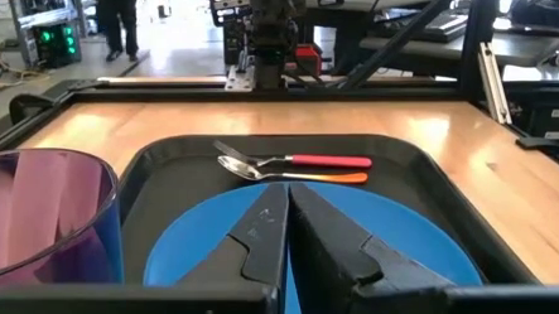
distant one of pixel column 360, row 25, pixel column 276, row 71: pixel column 360, row 25
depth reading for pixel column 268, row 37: 27.4in
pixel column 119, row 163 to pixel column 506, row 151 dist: 20.2in
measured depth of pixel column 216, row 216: 15.0in
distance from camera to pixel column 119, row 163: 20.3in
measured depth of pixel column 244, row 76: 31.6in
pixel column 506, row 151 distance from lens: 22.4in
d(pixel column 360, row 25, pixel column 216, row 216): 27.9in
